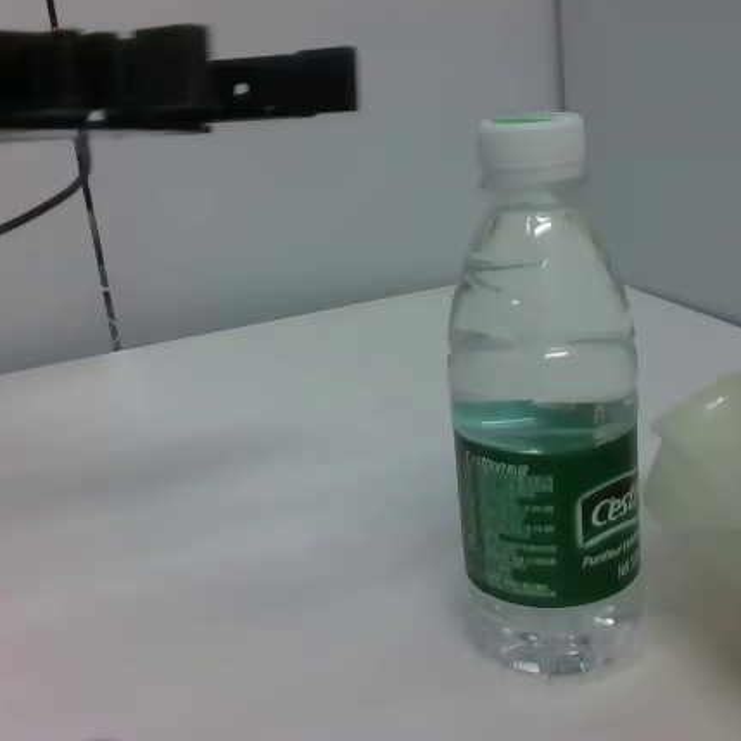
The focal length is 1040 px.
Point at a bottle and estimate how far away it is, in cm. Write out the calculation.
Position in the image: (541, 361)
Edges: (537, 114), (550, 674)
Span in the image = sqrt((550 - 537)**2 + (674 - 114)**2) = 560 px
Real span ~ 17.7 cm
Depth = focal length * real span / span in the image = 1040 * 17.7 / 560 = 32.9 cm
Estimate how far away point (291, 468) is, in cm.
51.0
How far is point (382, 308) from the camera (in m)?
0.76
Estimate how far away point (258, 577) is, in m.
0.42
